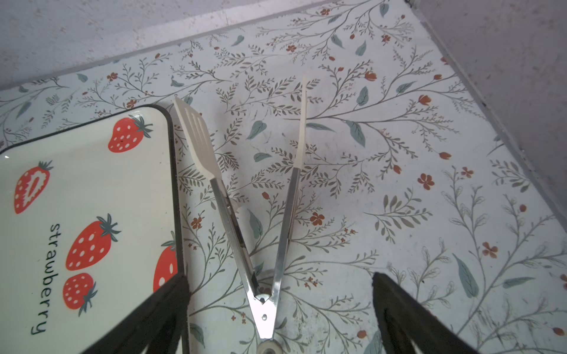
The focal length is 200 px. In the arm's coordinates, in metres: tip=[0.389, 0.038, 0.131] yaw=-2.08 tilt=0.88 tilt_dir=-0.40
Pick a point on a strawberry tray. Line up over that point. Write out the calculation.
Strawberry tray: pixel (77, 189)
Spot straight below the gripper: (294, 273)
Gap right in the picture ≈ -0.278 m
Gap up in the picture ≈ 0.092 m
Picture right, in the arm's axes = (cos(yaw), sin(yaw)) = (cos(-2.08), sin(-2.08)) = (-0.487, -0.873)
Picture up, in the arm's axes = (-sin(yaw), cos(yaw)) = (0.873, -0.487)
Move = gap right × picture right + gap up × picture up = -0.278 × (-0.487, -0.873) + 0.092 × (0.873, -0.487) = (0.216, 0.198) m
Goal = tip + move = (0.389, 0.038) + (0.216, 0.198) = (0.605, 0.236) m
Length of the move = √(0.216² + 0.198²) = 0.293 m
Lined up to begin with (within 0.02 m)? 0.293 ≥ 0.02, so no
